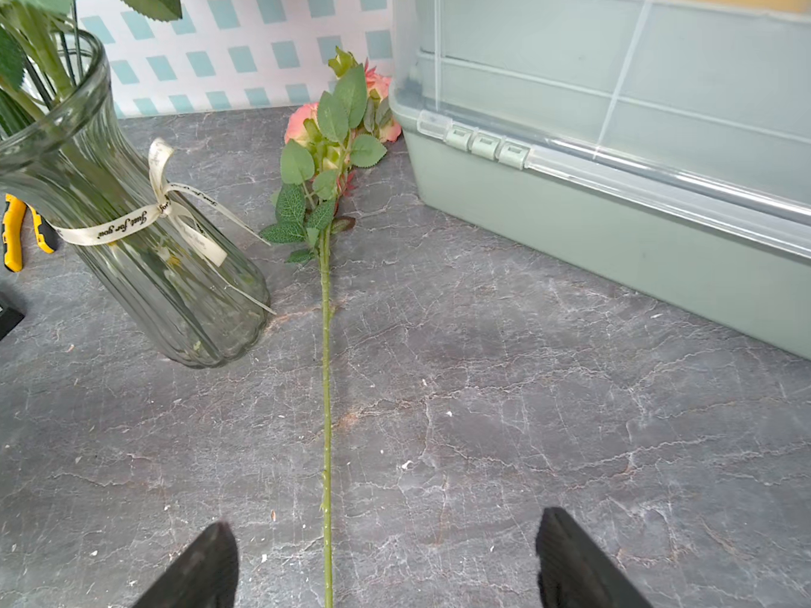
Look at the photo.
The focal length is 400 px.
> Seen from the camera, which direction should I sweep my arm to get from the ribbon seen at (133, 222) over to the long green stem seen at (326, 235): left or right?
right
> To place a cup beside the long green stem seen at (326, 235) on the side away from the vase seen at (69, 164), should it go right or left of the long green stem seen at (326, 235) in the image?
right
